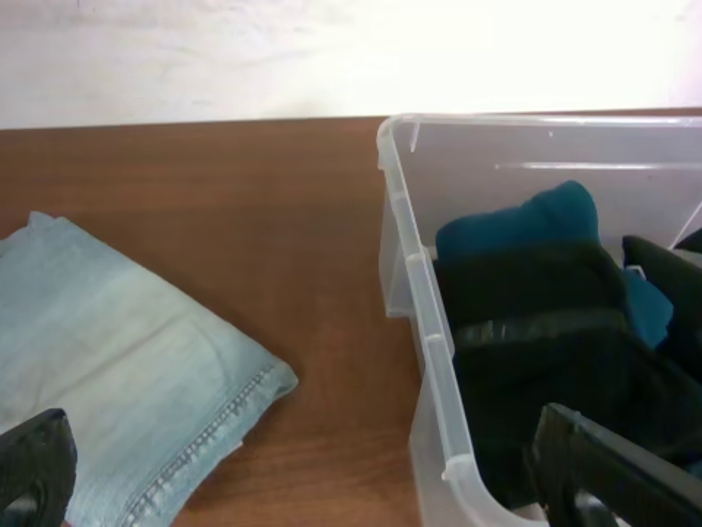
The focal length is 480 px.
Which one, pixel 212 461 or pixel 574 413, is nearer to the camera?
pixel 574 413

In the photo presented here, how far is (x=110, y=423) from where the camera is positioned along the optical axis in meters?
0.277

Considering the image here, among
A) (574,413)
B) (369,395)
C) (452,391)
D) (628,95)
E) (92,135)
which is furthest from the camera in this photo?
(628,95)

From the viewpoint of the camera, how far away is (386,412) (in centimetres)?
34.6

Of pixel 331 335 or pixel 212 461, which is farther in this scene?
pixel 331 335

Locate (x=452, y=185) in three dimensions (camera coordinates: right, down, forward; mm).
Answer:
(81, -63, 392)

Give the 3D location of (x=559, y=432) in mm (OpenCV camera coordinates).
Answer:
(38, 31, 91)

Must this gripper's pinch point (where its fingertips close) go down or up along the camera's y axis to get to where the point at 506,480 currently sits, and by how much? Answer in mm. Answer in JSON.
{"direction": "down", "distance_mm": 80}

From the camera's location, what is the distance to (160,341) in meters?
0.322

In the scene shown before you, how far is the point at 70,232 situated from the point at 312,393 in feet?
0.784

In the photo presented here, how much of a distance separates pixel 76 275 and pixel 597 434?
365 millimetres

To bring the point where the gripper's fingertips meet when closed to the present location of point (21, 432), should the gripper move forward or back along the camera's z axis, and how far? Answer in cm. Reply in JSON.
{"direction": "back", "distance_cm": 2.0}

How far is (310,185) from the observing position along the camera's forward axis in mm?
503

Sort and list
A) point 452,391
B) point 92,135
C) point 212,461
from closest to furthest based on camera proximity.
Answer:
point 452,391 → point 212,461 → point 92,135

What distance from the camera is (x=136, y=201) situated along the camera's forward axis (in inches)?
18.21

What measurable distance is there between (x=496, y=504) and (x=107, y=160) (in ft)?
1.636

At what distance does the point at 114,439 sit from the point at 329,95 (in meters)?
0.445

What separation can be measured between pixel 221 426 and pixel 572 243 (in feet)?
0.857

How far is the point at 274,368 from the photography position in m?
0.333

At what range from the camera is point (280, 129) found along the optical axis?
0.566 meters

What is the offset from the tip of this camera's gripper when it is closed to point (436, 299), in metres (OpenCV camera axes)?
(0.054, -0.015, 0.162)

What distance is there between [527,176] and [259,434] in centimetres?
28.7

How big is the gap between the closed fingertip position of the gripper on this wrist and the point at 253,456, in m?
0.247

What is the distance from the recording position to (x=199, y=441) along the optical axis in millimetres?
280

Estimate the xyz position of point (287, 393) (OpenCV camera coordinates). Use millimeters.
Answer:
(-47, 95, 346)

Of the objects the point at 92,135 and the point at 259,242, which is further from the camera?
the point at 92,135

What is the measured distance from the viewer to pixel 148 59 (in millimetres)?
499
